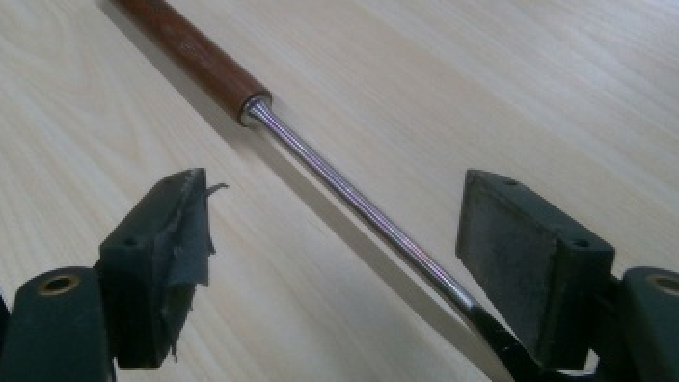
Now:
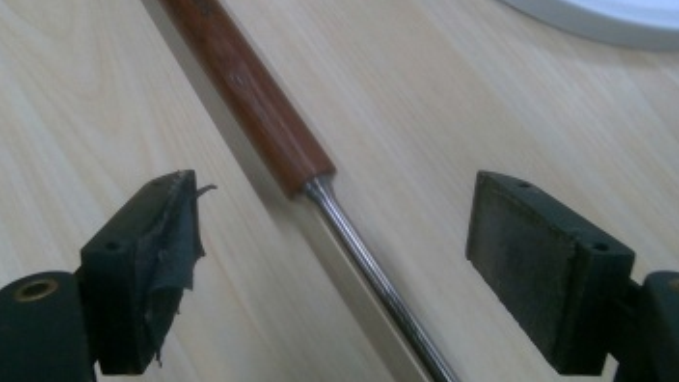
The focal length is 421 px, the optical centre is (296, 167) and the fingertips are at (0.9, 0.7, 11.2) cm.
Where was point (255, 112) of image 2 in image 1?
[202, 65]
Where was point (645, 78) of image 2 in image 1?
[525, 1]
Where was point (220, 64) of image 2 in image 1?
[173, 40]
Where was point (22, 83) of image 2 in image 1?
[28, 93]
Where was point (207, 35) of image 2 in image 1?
[161, 24]
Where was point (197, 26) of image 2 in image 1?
[153, 20]
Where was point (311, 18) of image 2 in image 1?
[246, 8]
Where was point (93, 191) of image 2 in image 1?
[106, 170]
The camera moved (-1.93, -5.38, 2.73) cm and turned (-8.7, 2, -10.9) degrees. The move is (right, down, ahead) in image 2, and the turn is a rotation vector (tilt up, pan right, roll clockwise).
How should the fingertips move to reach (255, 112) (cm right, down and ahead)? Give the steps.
Match in image 1: (202, 65)
Lens distortion: small
Corrected for the turn = (202, 65) rotated by (8.7, -2, 10.9) degrees = (210, -25)
Disparity in y = -25 - 112 = -137 px
Pixels from centre = -25 - 167 = -192 px
Depth = (focal length * move down - pixels from centre * move ahead) / disparity = (421 * (-5.38) - (-192) * 2.73) / (-137) = (-2264.98 - (-524.16)) / (-137) = -1740.82 / (-137) = 12.7 cm
Right of the camera = (x - centre x) * depth / focal length = (255 - 296) * 12.7 / 421 = -1.2 cm
Down from the camera = (y - centre y) * depth / focal length = (112 - 167) * 12.7 / 421 = -1.7 cm
Offset = (right, down, depth) - fingertips = (-1.2, -1.7, 12.7) - (0.9, 0.7, 11.2) = (-2.1, -2.4, 1.5) cm
Would closing now pinch that exact spot? no
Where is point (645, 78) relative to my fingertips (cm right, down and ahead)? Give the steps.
Match in image 1: (525, 1)
Lens distortion: small
Corrected for the turn = (525, 1) rotated by (8.7, -2, 10.9) degrees = (555, -25)
Disparity in y = -25 - 78 = -103 px
Pixels from centre = -25 - 167 = -192 px
Depth = (focal length * move down - pixels from centre * move ahead) / disparity = (421 * (-5.38) - (-192) * 2.73) / (-103) = (-2264.98 - (-524.16)) / (-103) = -1740.82 / (-103) = 16.9 cm
Right of the camera ~ 14.2 cm
Down from the camera ~ -3.6 cm
Offset = (right, down, depth) - fingertips = (14.2, -3.6, 16.9) - (0.9, 0.7, 11.2) = (13.3, -4.3, 5.7) cm
Would closing now pinch that exact spot? no
